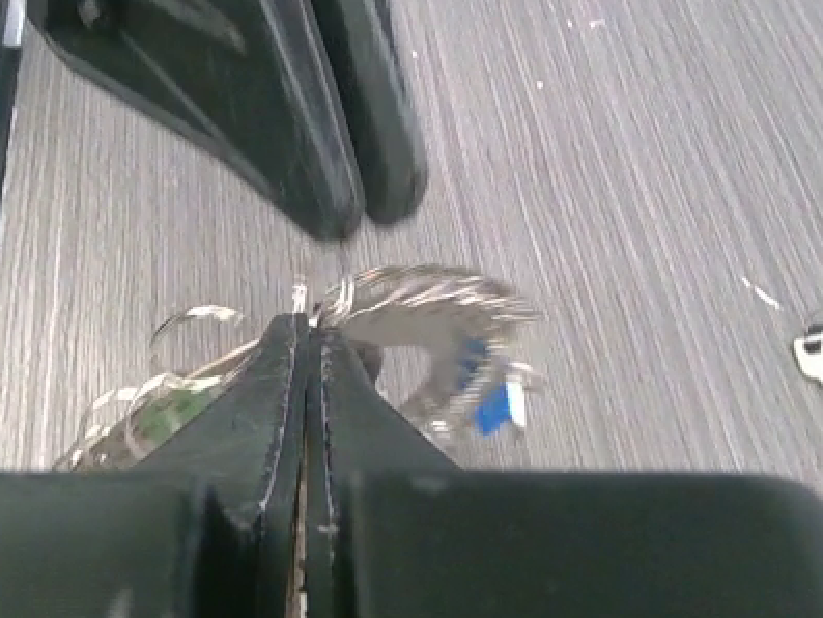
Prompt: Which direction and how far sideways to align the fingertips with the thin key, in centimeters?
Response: Right: 24.0 cm

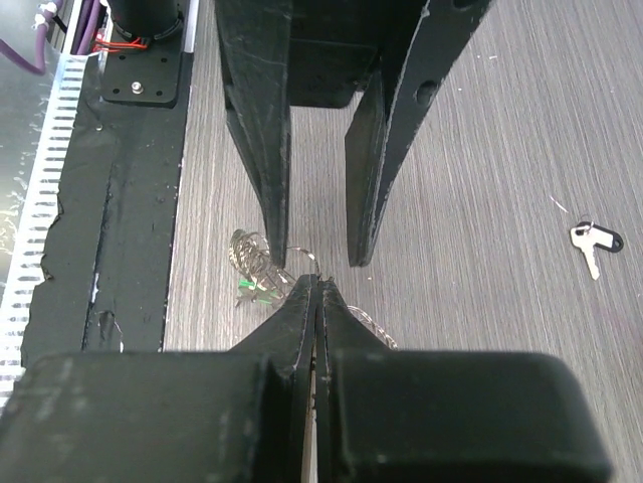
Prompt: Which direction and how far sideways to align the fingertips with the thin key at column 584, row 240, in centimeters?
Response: Right: 25.7 cm

